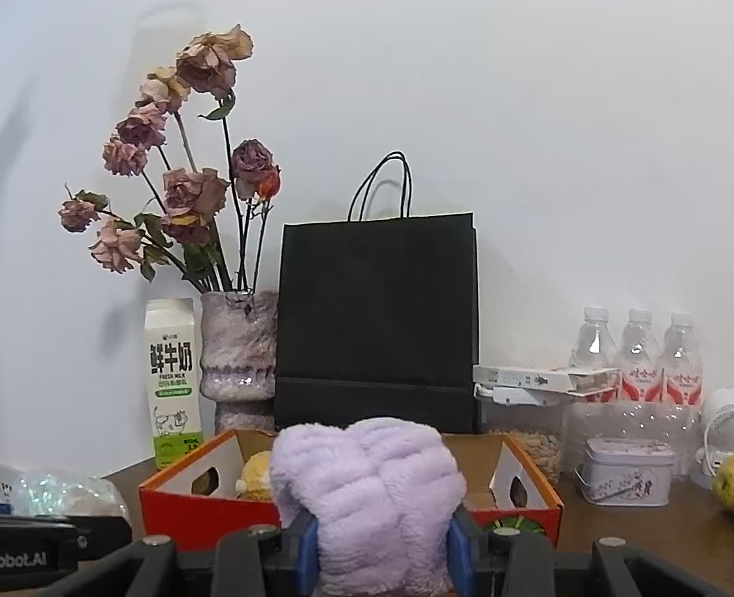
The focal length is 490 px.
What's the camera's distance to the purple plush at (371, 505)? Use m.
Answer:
0.117
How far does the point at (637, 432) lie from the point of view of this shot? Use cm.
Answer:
52.5
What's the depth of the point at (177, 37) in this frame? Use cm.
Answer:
84.0
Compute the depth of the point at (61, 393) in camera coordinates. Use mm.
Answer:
891
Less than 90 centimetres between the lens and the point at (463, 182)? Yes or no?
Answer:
Yes
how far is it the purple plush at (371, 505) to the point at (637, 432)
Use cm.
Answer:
54.0
